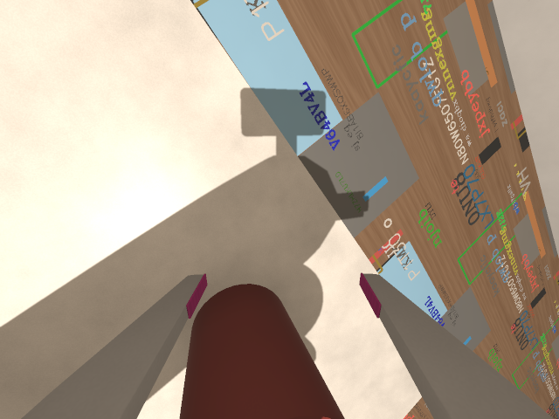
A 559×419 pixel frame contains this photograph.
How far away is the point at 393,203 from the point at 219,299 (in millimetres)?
182

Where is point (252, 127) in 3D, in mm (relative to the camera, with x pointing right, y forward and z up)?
(-20, 159, 62)

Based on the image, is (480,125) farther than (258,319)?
Yes

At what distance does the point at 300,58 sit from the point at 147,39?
0.339 ft

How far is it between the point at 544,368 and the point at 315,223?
1.727ft

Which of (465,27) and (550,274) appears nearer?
(465,27)

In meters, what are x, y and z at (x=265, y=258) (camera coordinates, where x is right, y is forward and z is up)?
(-0.011, 0.179, -0.042)

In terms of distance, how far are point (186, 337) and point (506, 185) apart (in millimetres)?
384

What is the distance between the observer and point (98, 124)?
0.13m

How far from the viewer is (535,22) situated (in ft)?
0.90

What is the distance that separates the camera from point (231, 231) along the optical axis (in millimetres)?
166

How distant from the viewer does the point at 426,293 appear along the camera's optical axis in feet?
0.81

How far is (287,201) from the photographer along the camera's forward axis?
17.7cm

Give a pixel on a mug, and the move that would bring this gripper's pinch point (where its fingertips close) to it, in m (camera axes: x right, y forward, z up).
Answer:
(251, 362), offset (-0.015, 0.003, -0.041)

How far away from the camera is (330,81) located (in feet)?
0.56

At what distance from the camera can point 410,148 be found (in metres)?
0.21

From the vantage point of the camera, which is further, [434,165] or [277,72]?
[434,165]

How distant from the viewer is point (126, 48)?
0.426ft
